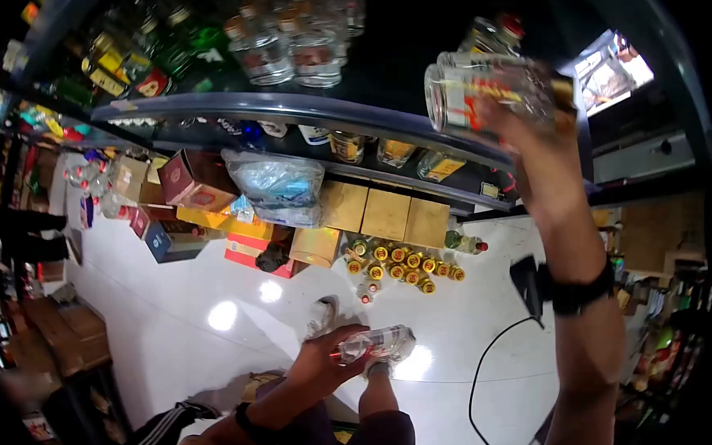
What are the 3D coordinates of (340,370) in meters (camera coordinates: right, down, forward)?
(-0.020, 0.208, 0.308)

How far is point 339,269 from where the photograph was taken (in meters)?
1.004

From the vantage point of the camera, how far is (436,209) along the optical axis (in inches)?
29.23

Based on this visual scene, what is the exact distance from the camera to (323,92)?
0.334 m

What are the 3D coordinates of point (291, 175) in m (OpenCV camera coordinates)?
(-0.147, -0.108, 0.557)

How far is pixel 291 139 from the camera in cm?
61.7

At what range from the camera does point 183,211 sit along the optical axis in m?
0.764

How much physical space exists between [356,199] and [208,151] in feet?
1.533

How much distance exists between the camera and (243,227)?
2.523ft

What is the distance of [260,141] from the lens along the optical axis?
62.0 centimetres

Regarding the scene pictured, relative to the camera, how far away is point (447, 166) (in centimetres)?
47.8

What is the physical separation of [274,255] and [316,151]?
0.416 m

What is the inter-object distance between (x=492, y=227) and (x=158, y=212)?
1463 mm

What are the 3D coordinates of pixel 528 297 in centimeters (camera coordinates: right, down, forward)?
(18.5, 8.0, 21.1)

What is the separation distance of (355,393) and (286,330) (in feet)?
1.383

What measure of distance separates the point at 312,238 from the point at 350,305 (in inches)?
17.03

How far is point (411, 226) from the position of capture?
0.738 meters

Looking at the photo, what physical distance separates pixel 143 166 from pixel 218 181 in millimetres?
451
